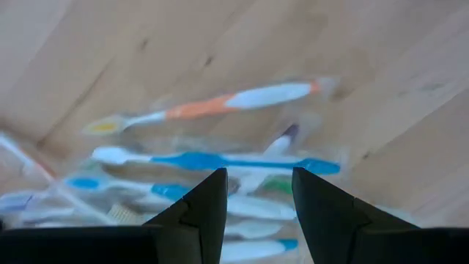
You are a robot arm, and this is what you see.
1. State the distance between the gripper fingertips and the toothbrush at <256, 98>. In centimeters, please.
8.1 cm
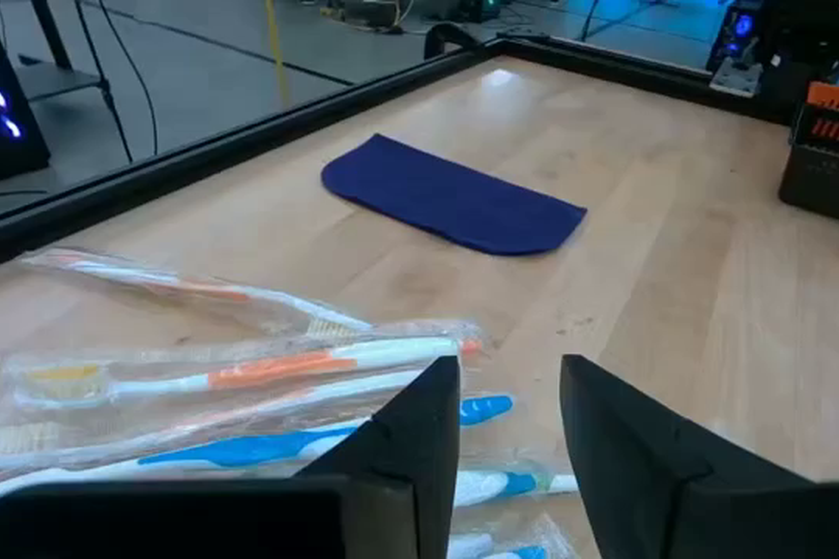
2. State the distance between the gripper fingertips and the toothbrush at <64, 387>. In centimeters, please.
21.1 cm
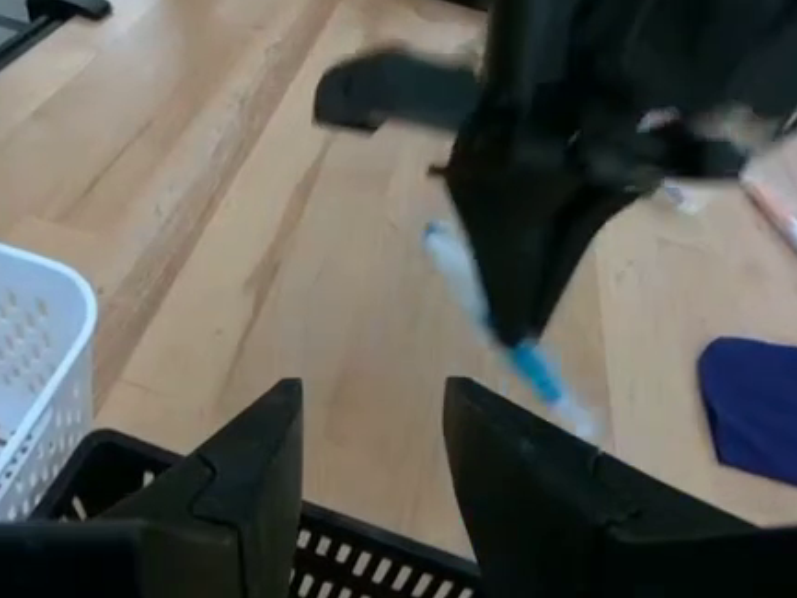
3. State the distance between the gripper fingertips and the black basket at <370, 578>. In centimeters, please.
11.6 cm
